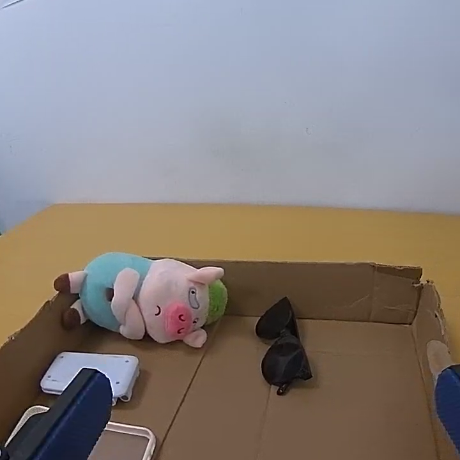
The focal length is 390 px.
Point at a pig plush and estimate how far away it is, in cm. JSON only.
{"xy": [166, 299], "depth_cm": 41.9}
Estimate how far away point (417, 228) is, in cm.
79.3
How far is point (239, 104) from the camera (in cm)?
84.6
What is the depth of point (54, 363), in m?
0.37
